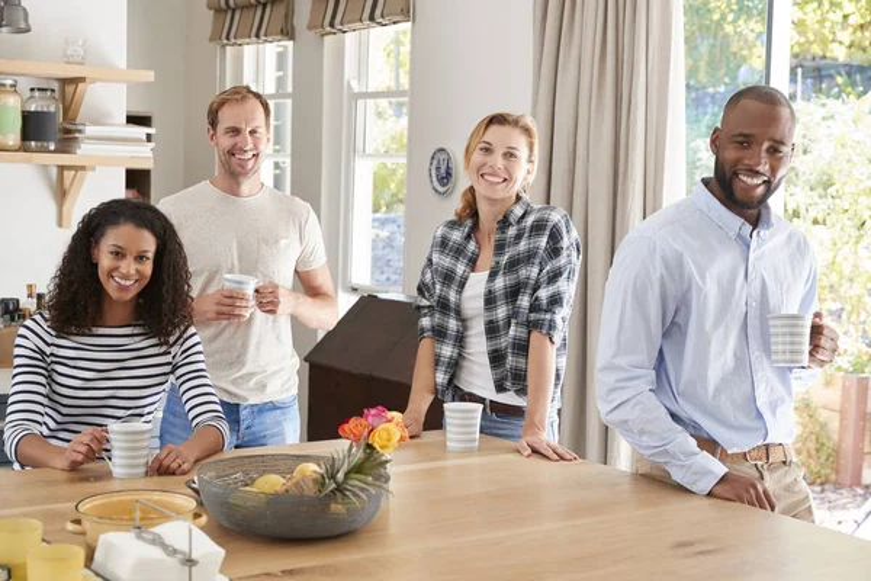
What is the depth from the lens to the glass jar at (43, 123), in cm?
411.7
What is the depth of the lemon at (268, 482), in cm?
184.9
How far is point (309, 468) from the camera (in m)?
1.873
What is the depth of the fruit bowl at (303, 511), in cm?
178.9
